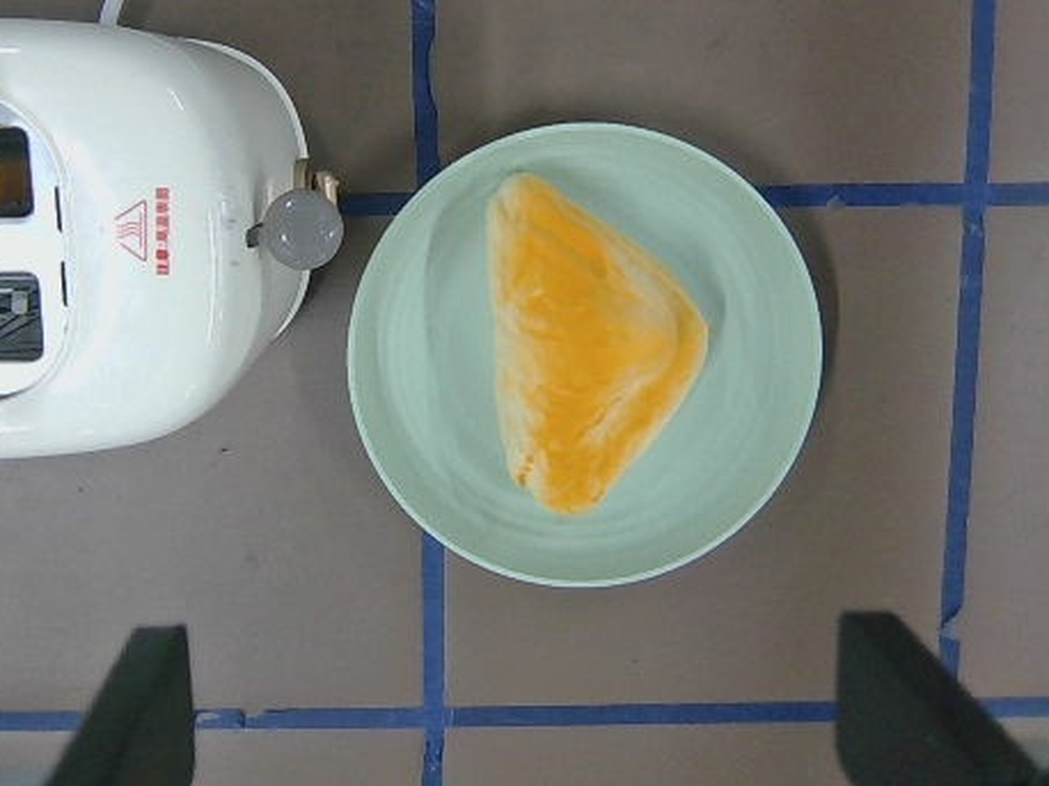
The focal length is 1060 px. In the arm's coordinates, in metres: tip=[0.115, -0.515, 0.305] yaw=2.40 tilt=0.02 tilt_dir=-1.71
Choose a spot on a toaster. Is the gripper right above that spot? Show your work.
Toaster: at (81, 315)
Where the gripper would land: (467, 338)
Gap right in the picture ~ -0.115 m
Gap up in the picture ~ 0.033 m
Picture right, in the arm's axes = (cos(yaw), sin(yaw)) = (cos(2.40), sin(2.40)) = (-0.737, 0.675)
Picture up, in the arm's axes = (-sin(yaw), cos(yaw)) = (-0.675, -0.737)
Move = gap right * picture right + gap up * picture up = -0.115 * (-0.737, 0.675) + 0.033 * (-0.675, -0.737) = (0.062, -0.102) m
New position = tip + move = (0.115, -0.515) + (0.062, -0.102) = (0.177, -0.617) m
Length of the move = sqrt(0.062**2 + (-0.102)**2) = 0.119 m
Lined up (within 0.02 m)? 0.119 >= 0.02, so no
